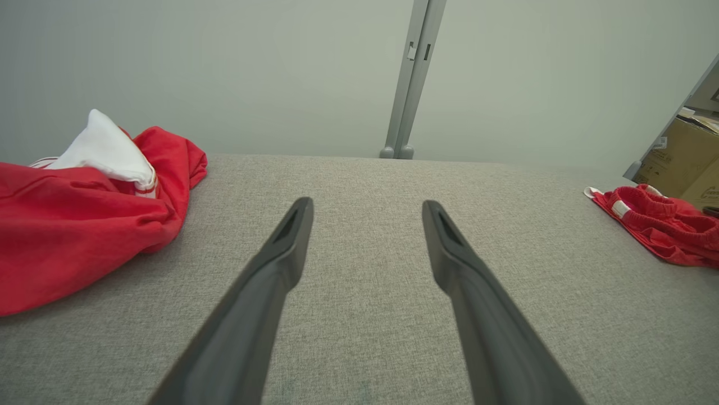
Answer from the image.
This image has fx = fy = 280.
| the spot at pixel column 135, row 382 depth (from camera) | 14.7 cm. |
| distance the spot at pixel column 633, row 104 to the spot at pixel column 124, row 359 | 117.2 cm. |
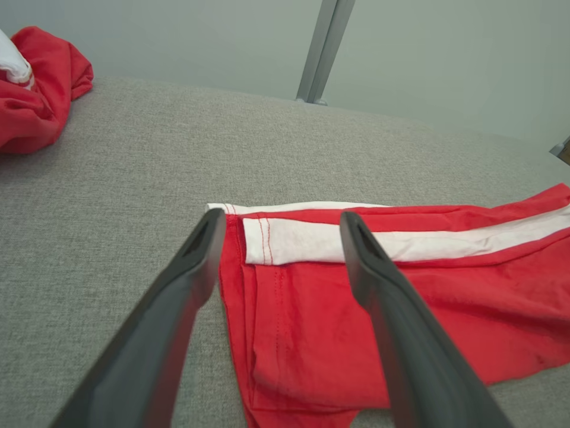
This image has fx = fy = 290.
| the spot at pixel column 313, row 288 depth (from camera) | 17.3 cm. |
| distance the spot at pixel column 447, row 93 to the spot at pixel column 437, row 101 | 2.9 cm. |
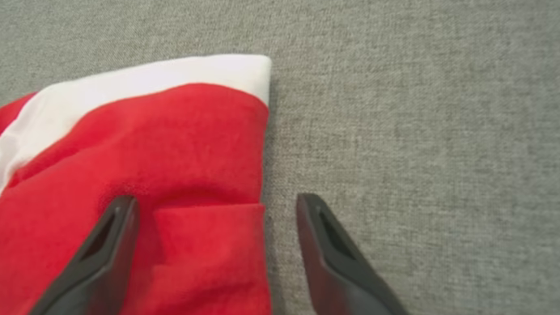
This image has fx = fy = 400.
| the spot at pixel column 185, row 26 depth (from camera) | 17.7 cm. |
| distance the spot at pixel column 393, row 161 to the spot at pixel column 400, row 163 | 0.2 cm. |
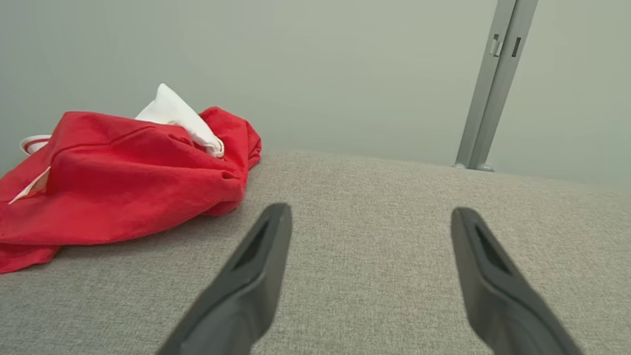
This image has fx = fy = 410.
| the spot at pixel column 243, row 86 depth (from camera) | 70.4 cm. |
| distance the spot at pixel column 159, row 207 to the spot at pixel column 55, row 263 | 7.7 cm. |
